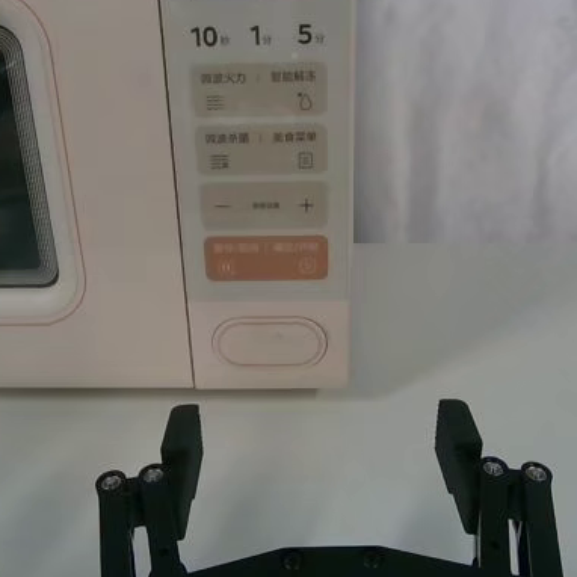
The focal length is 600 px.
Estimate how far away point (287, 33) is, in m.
0.246
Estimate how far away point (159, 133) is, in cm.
26.3
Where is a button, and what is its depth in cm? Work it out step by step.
Position in the image: (272, 343)
Edge pixels: (213, 342), (327, 342)
Span in the image = 327 - 213 = 114 px
Actual span ≈ 5.7 cm
Distance = focal length · actual span / span in the image = 600 · 5.7 / 114 = 30.0 cm
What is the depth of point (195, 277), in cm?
28.6
